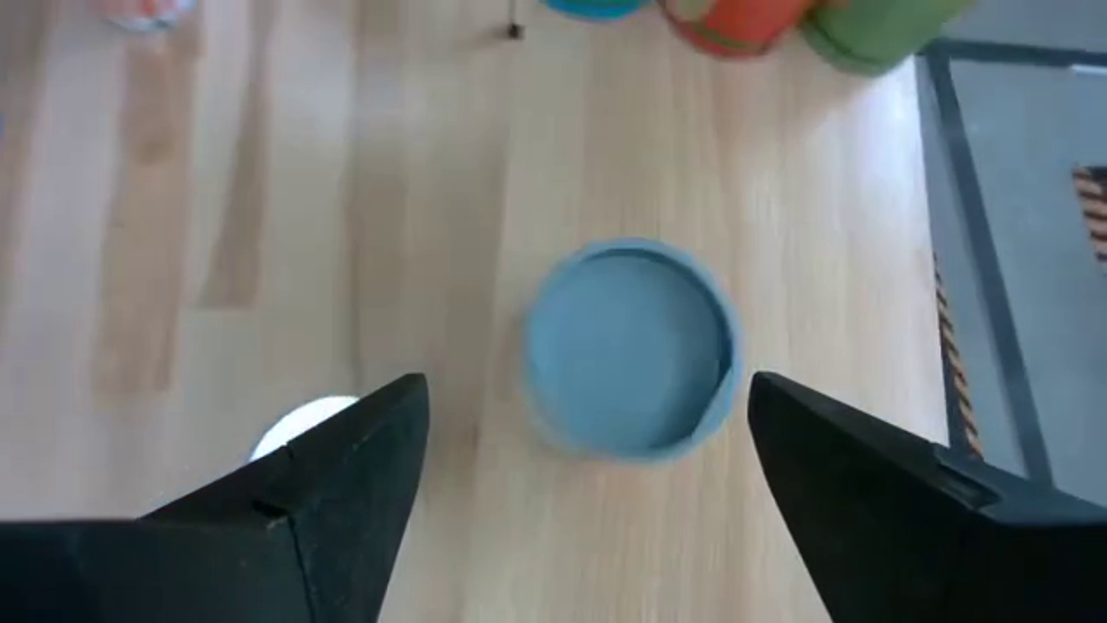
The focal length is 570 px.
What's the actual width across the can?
It measures about 6.3 cm.

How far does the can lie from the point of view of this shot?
Roughly 16.2 cm.

